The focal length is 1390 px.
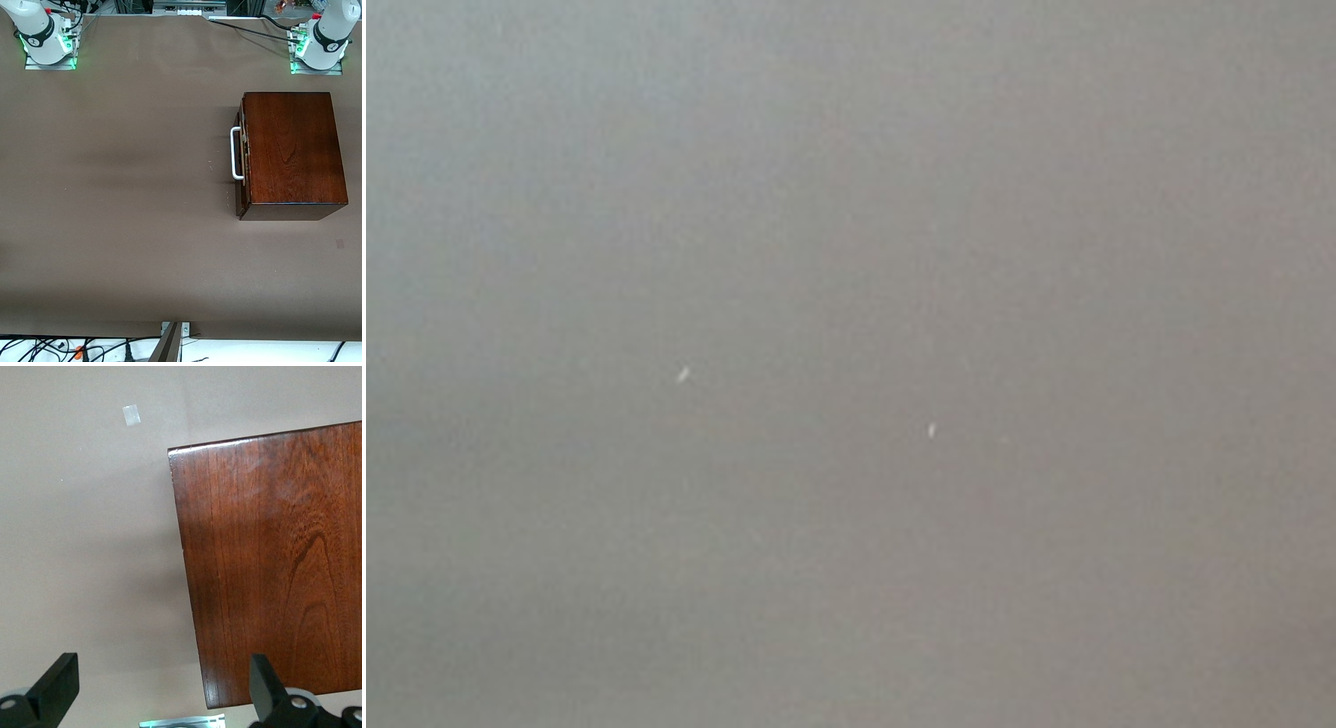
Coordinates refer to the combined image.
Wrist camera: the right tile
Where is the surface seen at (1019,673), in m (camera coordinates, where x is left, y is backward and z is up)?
(-0.069, -0.555, -0.125)

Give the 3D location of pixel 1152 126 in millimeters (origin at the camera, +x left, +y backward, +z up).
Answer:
(-111, -503, 88)

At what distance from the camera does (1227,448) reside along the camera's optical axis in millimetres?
518

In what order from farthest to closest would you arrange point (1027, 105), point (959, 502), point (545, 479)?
1. point (545, 479)
2. point (959, 502)
3. point (1027, 105)

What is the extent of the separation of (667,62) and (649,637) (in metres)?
0.229

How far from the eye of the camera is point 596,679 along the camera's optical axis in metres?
0.596

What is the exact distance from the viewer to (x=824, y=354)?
547 millimetres

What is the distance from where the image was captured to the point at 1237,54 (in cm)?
49.1

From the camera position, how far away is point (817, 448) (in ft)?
1.822

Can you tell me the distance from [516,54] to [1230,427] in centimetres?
30.3

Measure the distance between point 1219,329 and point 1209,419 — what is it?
35 mm

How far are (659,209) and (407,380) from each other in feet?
0.416

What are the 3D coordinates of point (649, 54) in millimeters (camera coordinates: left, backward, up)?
(72, -540, 114)

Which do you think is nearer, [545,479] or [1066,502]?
[1066,502]

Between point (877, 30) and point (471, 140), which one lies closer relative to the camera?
point (877, 30)

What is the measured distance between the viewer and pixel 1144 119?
19.80 inches

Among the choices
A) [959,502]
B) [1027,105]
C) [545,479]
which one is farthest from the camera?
[545,479]

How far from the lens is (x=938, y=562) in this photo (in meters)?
0.553

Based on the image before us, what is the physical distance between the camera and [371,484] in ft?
1.969

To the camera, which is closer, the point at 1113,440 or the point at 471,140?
the point at 1113,440

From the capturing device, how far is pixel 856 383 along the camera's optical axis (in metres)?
0.547

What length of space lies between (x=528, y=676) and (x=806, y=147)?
0.822 feet
